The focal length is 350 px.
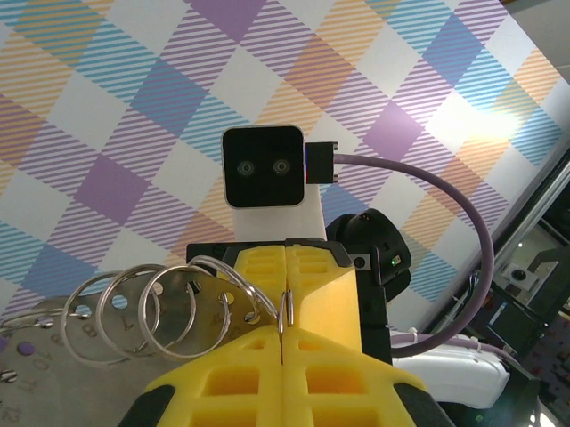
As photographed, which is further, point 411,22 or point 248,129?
point 411,22

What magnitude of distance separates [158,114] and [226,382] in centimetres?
54.7

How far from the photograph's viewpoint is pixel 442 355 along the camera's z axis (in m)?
0.336

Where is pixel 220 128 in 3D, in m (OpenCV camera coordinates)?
(-0.098, -0.141, 0.574)

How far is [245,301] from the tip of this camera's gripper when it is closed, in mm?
18

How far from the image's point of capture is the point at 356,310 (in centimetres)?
11.7

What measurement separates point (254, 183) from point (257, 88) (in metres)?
0.432

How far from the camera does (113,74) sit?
1.719 ft

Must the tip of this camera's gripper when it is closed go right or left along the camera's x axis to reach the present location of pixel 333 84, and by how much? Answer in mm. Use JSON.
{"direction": "right", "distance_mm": 89}

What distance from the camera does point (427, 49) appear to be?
0.600m

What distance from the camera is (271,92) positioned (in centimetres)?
57.3

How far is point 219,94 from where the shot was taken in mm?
560

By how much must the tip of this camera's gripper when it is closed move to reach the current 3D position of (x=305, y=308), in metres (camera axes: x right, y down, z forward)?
(0.006, -0.009, 0.004)

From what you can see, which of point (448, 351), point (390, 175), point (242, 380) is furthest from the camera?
point (390, 175)

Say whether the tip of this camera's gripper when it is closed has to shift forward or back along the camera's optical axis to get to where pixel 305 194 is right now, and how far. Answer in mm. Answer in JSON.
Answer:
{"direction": "forward", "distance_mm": 91}

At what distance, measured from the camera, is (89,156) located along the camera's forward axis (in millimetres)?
548

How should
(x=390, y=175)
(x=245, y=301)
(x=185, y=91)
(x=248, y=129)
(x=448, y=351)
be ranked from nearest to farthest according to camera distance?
1. (x=245, y=301)
2. (x=248, y=129)
3. (x=448, y=351)
4. (x=185, y=91)
5. (x=390, y=175)

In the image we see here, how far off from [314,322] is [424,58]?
0.636 metres

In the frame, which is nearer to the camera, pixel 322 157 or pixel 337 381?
pixel 337 381

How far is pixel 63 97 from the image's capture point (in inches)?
20.48

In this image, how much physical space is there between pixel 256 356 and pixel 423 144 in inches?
25.79

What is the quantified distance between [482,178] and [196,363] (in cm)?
75.6

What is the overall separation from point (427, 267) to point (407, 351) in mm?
524

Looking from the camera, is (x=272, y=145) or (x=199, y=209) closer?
(x=272, y=145)

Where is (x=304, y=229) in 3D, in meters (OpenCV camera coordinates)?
(0.013, 0.008, 0.187)

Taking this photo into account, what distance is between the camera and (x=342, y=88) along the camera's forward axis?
0.592m

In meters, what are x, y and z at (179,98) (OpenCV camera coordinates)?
(-0.159, -0.184, 0.550)
